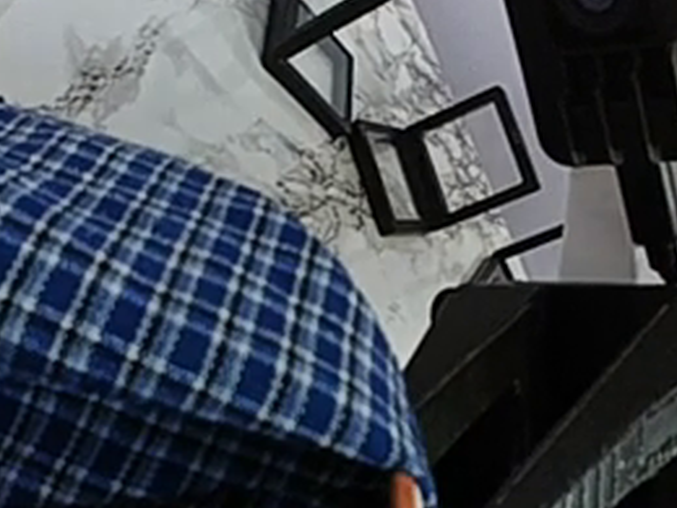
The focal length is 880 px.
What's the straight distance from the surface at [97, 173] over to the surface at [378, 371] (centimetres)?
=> 4.4 centimetres
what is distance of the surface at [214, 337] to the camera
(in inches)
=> 3.9 inches
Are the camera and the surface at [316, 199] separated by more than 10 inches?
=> Yes
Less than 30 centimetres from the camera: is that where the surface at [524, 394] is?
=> Yes
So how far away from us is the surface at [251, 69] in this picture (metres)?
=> 0.446 metres
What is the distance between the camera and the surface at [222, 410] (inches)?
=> 3.8 inches
